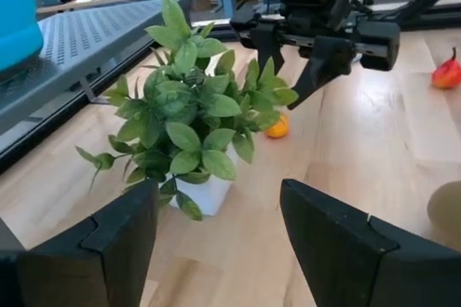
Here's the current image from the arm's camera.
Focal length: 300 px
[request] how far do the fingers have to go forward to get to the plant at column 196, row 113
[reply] 4.1 in or so.
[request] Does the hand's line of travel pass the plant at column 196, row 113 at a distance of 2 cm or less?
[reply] yes
